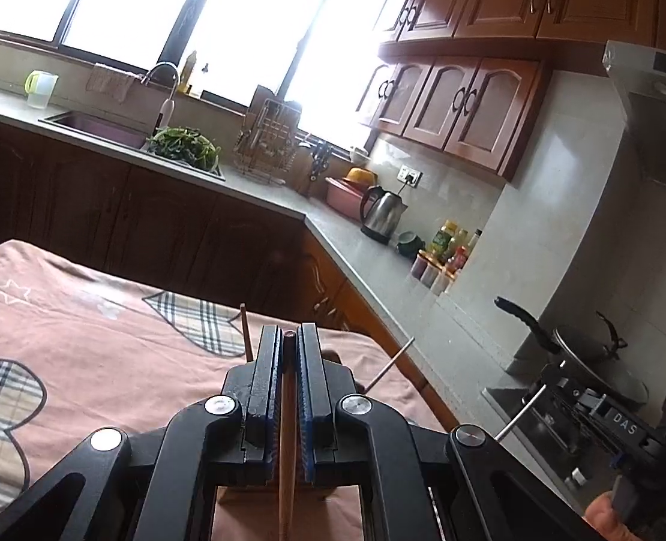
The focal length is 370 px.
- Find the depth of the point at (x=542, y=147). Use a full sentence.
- The z-distance from the camera to the point at (x=542, y=147) is 971 millimetres.
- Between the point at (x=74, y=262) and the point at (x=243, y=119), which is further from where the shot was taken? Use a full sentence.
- Depth comparison of the point at (x=243, y=119) and the point at (x=74, y=262): the farther is the point at (x=243, y=119).
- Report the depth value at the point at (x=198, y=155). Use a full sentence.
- The camera sees the point at (x=198, y=155) at a depth of 1437 millimetres.
